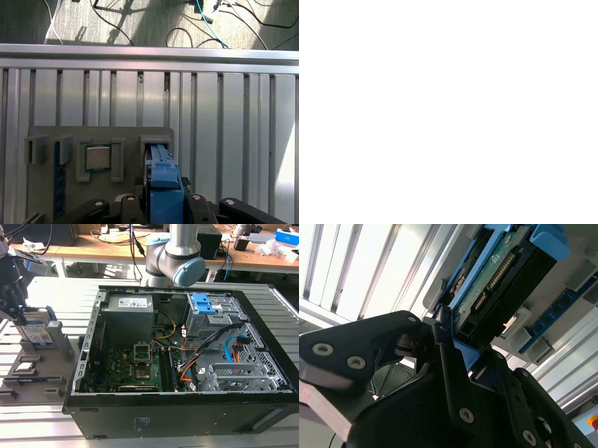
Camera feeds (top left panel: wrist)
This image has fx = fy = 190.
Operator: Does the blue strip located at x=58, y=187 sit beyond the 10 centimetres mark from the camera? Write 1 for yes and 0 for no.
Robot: 1
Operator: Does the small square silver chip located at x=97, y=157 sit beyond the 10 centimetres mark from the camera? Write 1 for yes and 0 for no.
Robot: 1
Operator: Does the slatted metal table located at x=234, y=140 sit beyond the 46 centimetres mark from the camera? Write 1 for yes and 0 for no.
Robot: 0
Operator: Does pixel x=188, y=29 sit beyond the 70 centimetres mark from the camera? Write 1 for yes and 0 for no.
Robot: 1
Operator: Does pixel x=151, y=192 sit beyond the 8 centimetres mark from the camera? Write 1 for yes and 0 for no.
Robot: 1
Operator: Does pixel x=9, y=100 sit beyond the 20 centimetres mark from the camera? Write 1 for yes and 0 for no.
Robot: 1
